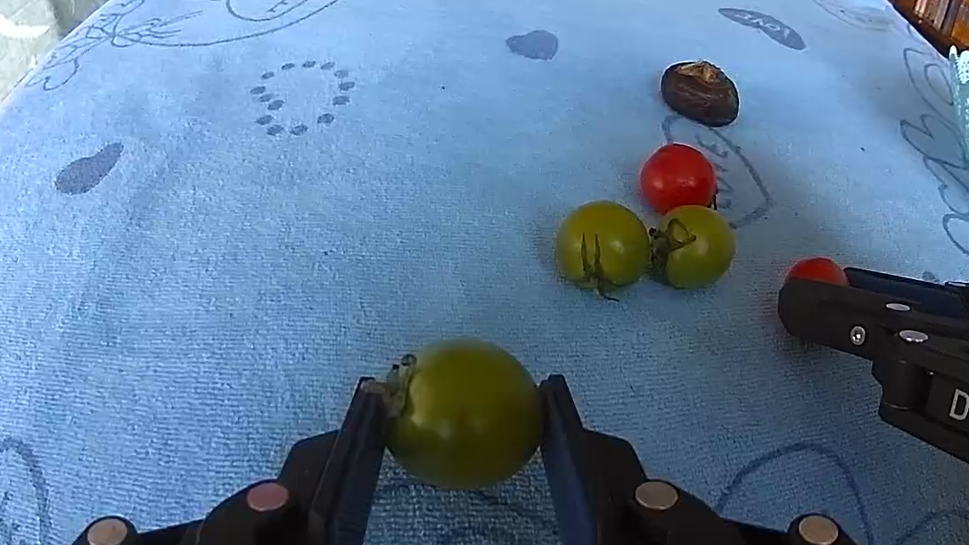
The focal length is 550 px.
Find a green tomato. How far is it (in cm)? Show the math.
Position in the image: (464, 412)
Edge pixels: (387, 422), (540, 406)
Apparent size = sqrt((540 - 387)^2 + (422 - 406)^2) = 154 px
Physical size ≈ 3.0 cm
Depth = focal length * physical size / apparent size = 550 * 3.0 / 154 = 10.7 cm
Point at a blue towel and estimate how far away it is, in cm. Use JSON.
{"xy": [199, 243], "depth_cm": 17.7}
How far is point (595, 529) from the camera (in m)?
0.068
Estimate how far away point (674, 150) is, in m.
0.195
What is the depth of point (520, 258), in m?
0.182
